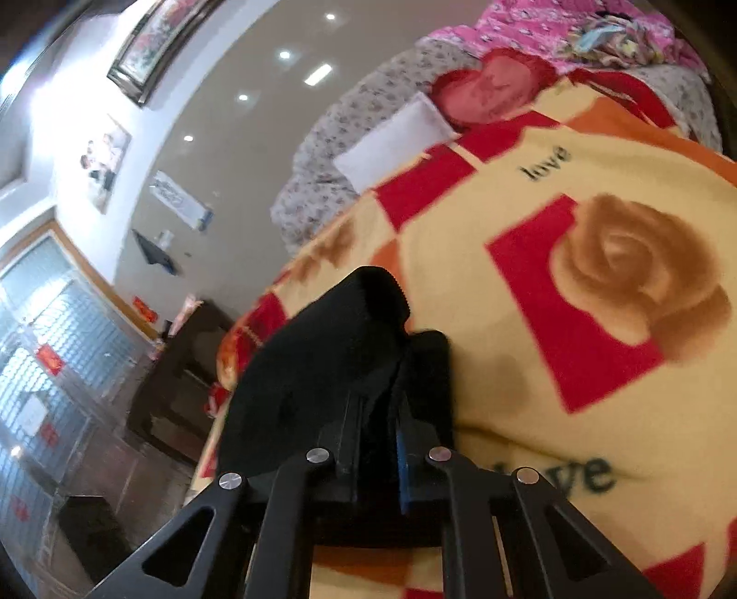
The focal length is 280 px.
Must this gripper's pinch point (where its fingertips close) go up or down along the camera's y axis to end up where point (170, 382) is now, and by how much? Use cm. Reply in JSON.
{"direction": "down", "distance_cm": 30.4}

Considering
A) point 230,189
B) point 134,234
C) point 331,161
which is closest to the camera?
point 331,161

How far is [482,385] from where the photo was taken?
14.5 centimetres

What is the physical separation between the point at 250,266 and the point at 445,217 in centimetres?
156.2

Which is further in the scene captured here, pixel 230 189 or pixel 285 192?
pixel 230 189

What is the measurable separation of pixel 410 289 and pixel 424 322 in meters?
0.05

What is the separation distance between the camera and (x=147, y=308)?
1868mm

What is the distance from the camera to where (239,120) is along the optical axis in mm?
1055

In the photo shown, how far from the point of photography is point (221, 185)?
50.47 inches

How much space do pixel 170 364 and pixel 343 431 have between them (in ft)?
5.98

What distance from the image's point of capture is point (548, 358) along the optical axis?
12.4 centimetres

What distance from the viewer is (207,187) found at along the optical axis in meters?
1.29

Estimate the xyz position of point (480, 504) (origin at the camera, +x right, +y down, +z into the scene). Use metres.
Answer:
(0.027, 0.044, 0.057)

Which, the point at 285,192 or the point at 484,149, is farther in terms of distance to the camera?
the point at 285,192

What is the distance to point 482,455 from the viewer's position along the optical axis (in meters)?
0.12

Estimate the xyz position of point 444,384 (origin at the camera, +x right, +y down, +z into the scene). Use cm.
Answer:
(4.1, 3.2, 15.3)

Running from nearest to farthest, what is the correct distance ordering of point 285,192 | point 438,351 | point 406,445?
point 406,445 → point 438,351 → point 285,192

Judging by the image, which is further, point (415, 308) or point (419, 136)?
point (419, 136)

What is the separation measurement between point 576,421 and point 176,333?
196.6 cm

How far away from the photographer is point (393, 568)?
102 millimetres

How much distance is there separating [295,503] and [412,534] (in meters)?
0.08

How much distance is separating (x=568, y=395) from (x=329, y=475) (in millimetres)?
107

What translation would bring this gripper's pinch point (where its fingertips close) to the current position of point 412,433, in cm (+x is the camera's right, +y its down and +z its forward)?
(1.3, 0.0, -3.9)

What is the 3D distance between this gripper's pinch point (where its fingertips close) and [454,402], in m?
0.05

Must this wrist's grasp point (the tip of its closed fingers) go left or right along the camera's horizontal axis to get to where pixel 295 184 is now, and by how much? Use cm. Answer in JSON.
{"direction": "left", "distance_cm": 30.7}

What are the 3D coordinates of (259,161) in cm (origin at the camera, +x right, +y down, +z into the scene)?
(-57.1, -84.6, 119.4)

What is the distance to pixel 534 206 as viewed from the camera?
0.626 feet
